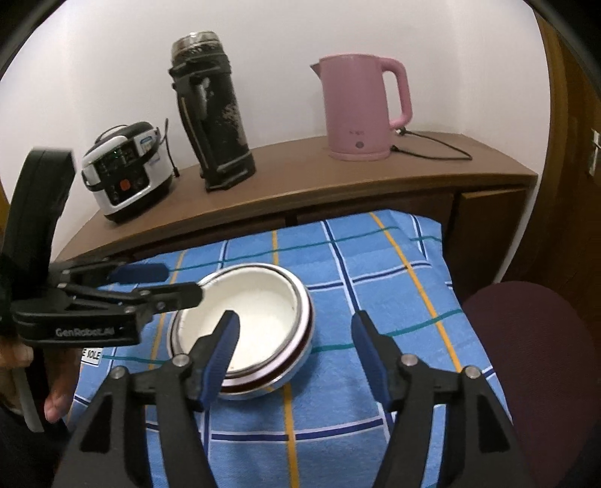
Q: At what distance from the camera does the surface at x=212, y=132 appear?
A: approx. 353 mm
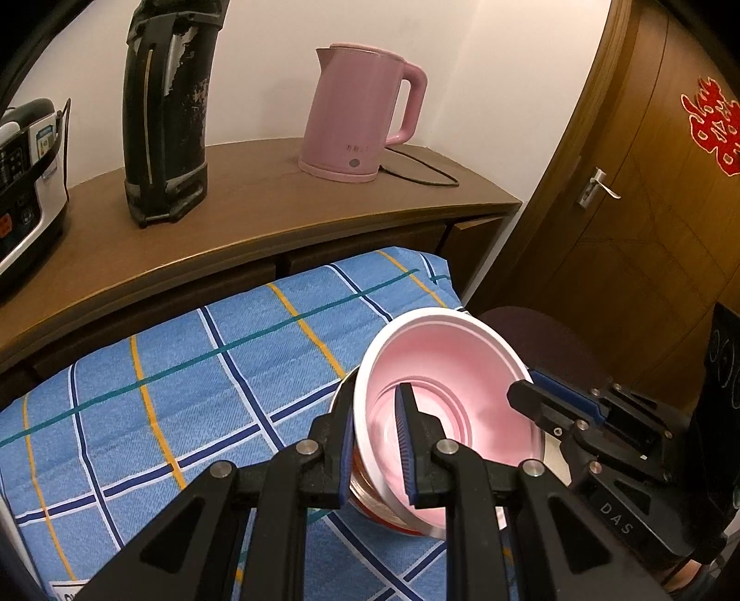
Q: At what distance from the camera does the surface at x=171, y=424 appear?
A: approx. 162 mm
